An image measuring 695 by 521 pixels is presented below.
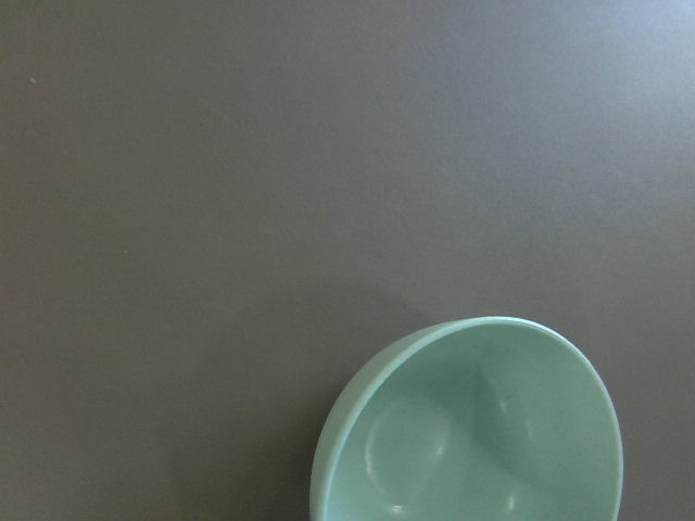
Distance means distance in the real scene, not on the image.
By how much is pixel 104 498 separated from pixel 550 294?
0.225 metres

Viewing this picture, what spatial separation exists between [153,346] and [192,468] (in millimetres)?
51

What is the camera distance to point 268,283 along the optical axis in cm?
21.1

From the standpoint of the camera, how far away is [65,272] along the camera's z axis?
184 mm

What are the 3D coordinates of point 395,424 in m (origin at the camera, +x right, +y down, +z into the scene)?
(0.021, 0.071, 0.223)

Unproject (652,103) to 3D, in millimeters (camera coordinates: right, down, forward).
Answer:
(179, -94, 296)

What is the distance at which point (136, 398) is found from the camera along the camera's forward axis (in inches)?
7.55

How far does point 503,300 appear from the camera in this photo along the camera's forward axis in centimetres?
25.6

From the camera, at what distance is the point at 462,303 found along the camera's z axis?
0.247 metres

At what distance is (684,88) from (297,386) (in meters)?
0.293

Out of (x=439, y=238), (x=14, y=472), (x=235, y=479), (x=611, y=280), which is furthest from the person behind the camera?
(x=611, y=280)

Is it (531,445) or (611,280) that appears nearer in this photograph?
(531,445)

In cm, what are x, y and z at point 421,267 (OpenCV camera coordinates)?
(3.5, 0.2, 23.8)

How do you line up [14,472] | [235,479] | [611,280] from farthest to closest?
1. [611,280]
2. [235,479]
3. [14,472]

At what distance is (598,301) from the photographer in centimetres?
28.0

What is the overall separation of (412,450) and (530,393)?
0.058 m

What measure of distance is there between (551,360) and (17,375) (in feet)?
0.660

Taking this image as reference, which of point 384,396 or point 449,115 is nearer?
point 384,396

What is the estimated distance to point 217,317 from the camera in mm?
203

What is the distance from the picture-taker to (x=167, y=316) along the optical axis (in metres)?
0.196

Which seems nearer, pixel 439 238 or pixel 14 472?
pixel 14 472

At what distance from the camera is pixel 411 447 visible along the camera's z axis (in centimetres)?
22.6

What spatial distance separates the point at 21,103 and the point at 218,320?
10.5 cm
